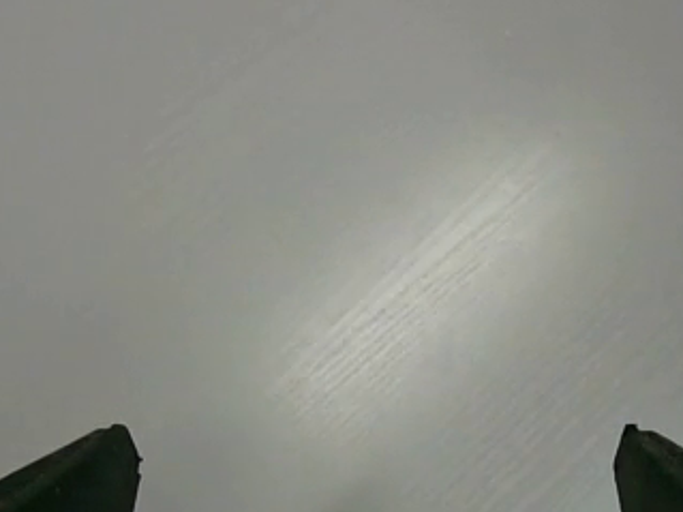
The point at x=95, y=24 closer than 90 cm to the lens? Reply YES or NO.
YES

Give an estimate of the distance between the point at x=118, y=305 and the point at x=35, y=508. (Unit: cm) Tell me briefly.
About 22.7 cm, straight-line.

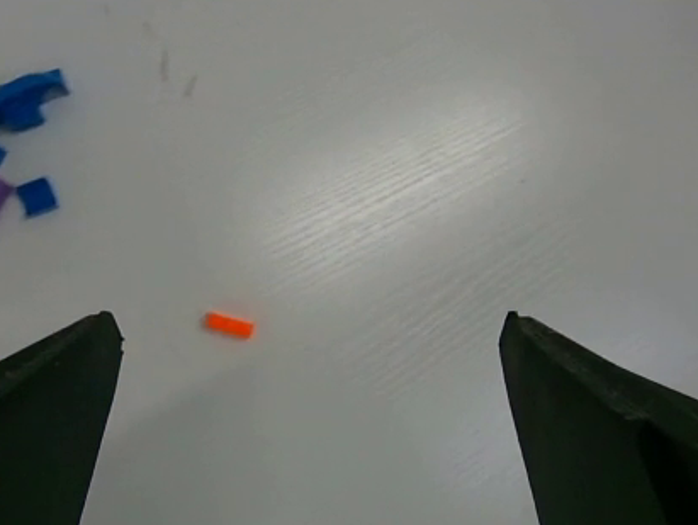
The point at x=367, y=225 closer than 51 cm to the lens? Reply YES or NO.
YES

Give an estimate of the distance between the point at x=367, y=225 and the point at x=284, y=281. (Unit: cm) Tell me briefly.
About 5.6 cm, straight-line.

